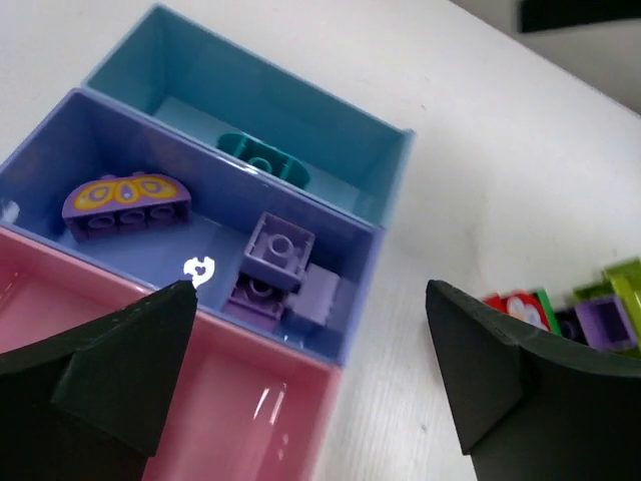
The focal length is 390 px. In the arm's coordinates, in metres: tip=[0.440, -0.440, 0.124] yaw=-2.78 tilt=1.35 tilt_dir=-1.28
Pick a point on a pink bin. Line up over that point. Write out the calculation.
Pink bin: at (252, 403)
Going straight down, the gripper lands at: (271, 334)
Offset right in the image ≈ -0.004 m
Offset up in the image ≈ -0.034 m
Image right, in the arm's axes = (cos(yaw), sin(yaw)) = (cos(-2.78), sin(-2.78)) = (-0.935, -0.354)
Image up, in the arm's axes = (-sin(yaw), cos(yaw)) = (0.354, -0.935)
Move = offset right × image right + offset up × image up = -0.004 × (-0.935, -0.354) + (-0.034) × (0.354, -0.935) = (-0.008, 0.033) m
Goal = tip + move = (0.440, -0.440) + (-0.008, 0.033) = (0.432, -0.407) m
Length of the move = √((-0.008)² + 0.033²) = 0.034 m
Lined up before the move (within 0.02 m)? 0.034 ≥ 0.02, so no
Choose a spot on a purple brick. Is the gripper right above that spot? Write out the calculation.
Purple brick: at (278, 246)
Going straight down, the gripper lands at: (271, 334)
Offset right in the image ≈ -0.001 m
Offset up in the image ≈ 0.044 m
Image right, in the arm's axes = (cos(yaw), sin(yaw)) = (cos(-2.78), sin(-2.78)) = (-0.935, -0.354)
Image up, in the arm's axes = (-sin(yaw), cos(yaw)) = (0.354, -0.935)
Move = offset right × image right + offset up × image up = -0.001 × (-0.935, -0.354) + 0.044 × (0.354, -0.935) = (0.017, -0.041) m
Goal = tip + move = (0.440, -0.440) + (0.017, -0.041) = (0.457, -0.481) m
Length of the move = √(0.017² + (-0.041)²) = 0.044 m
Lined up (within 0.02 m)? 0.044 ≥ 0.02, so no
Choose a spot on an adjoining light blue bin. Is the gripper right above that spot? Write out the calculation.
Adjoining light blue bin: at (201, 85)
Going straight down, the gripper lands at: (271, 334)
Offset right in the image ≈ -0.056 m
Offset up in the image ≈ 0.156 m
Image right, in the arm's axes = (cos(yaw), sin(yaw)) = (cos(-2.78), sin(-2.78)) = (-0.935, -0.354)
Image up, in the arm's axes = (-sin(yaw), cos(yaw)) = (0.354, -0.935)
Move = offset right × image right + offset up × image up = -0.056 × (-0.935, -0.354) + 0.156 × (0.354, -0.935) = (0.108, -0.126) m
Goal = tip + move = (0.440, -0.440) + (0.108, -0.126) = (0.548, -0.566) m
Length of the move = √(0.108² + (-0.126)²) = 0.166 m
Lined up (within 0.02 m)? 0.166 ≥ 0.02, so no
